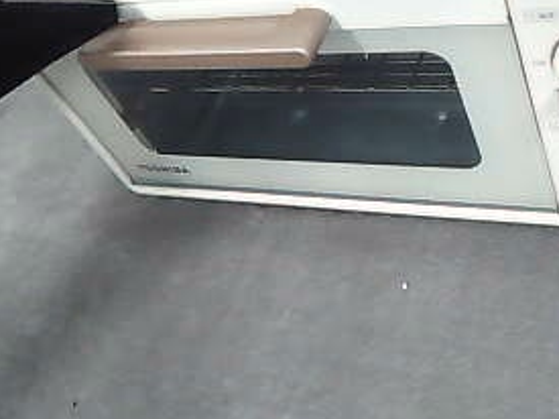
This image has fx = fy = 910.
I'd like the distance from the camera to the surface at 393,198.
540 mm
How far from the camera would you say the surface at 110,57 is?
464 mm
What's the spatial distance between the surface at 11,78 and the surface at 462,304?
274 mm
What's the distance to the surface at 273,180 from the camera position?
573 mm
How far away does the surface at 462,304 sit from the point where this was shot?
525 mm
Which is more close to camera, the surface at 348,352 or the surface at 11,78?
the surface at 11,78
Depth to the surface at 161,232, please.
651 mm
